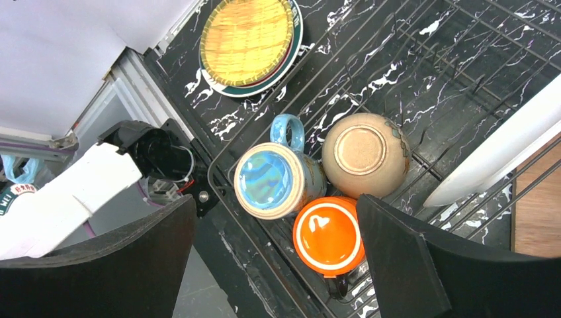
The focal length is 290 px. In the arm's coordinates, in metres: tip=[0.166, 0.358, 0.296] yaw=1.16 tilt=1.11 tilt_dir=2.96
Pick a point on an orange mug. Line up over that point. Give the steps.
Orange mug: at (326, 233)
Where the gripper would land: (342, 207)
Gap right in the image: about -0.019 m
Gap up in the image: about -0.027 m
Image right, in the arm's axes = (cos(yaw), sin(yaw)) = (cos(1.16), sin(1.16)) = (0.399, 0.917)
Image up, in the arm's axes = (-sin(yaw), cos(yaw)) = (-0.917, 0.399)
Move = gap right * image right + gap up * image up = -0.019 * (0.399, 0.917) + (-0.027) * (-0.917, 0.399) = (0.017, -0.028) m
Target = tip + move = (0.166, 0.358) + (0.017, -0.028) = (0.183, 0.330) m
Distance to move = sqrt(0.017^2 + (-0.028)^2) = 0.033 m
Lined up to begin with (within 0.02 m)? 0.033 >= 0.02, so no
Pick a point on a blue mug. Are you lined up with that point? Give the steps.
Blue mug: at (279, 177)
Where the gripper would land: (342, 207)
Gap right in the image: about -0.061 m
Gap up in the image: about 0.031 m
Image right, in the arm's axes = (cos(yaw), sin(yaw)) = (cos(1.16), sin(1.16)) = (0.399, 0.917)
Image up, in the arm's axes = (-sin(yaw), cos(yaw)) = (-0.917, 0.399)
Move = gap right * image right + gap up * image up = -0.061 * (0.399, 0.917) + 0.031 * (-0.917, 0.399) = (-0.053, -0.044) m
Target = tip + move = (0.166, 0.358) + (-0.053, -0.044) = (0.113, 0.314) m
Distance to move = sqrt((-0.053)^2 + (-0.044)^2) = 0.069 m
Lined up (within 0.02 m)? 0.069 >= 0.02, so no
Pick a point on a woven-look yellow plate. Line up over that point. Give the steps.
Woven-look yellow plate: at (248, 30)
Where the gripper would land: (342, 207)
Gap right in the image: about -0.166 m
Gap up in the image: about 0.309 m
Image right, in the arm's axes = (cos(yaw), sin(yaw)) = (cos(1.16), sin(1.16)) = (0.399, 0.917)
Image up, in the arm's axes = (-sin(yaw), cos(yaw)) = (-0.917, 0.399)
Move = gap right * image right + gap up * image up = -0.166 * (0.399, 0.917) + 0.309 * (-0.917, 0.399) = (-0.350, -0.029) m
Target = tip + move = (0.166, 0.358) + (-0.350, -0.029) = (-0.184, 0.329) m
Distance to move = sqrt((-0.350)^2 + (-0.029)^2) = 0.351 m
Lined up to begin with (within 0.02 m)? 0.351 >= 0.02, so no
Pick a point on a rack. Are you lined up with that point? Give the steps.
Rack: at (454, 59)
Where the gripper would land: (342, 207)
Gap right in the image: about 0.136 m
Gap up in the image: about 0.193 m
Image right, in the arm's axes = (cos(yaw), sin(yaw)) = (cos(1.16), sin(1.16)) = (0.399, 0.917)
Image up, in the arm's axes = (-sin(yaw), cos(yaw)) = (-0.917, 0.399)
Move = gap right * image right + gap up * image up = 0.136 * (0.399, 0.917) + 0.193 * (-0.917, 0.399) = (-0.123, 0.202) m
Target = tip + move = (0.166, 0.358) + (-0.123, 0.202) = (0.043, 0.560) m
Distance to move = sqrt((-0.123)^2 + 0.202^2) = 0.237 m
Lined up (within 0.02 m)? 0.237 >= 0.02, so no
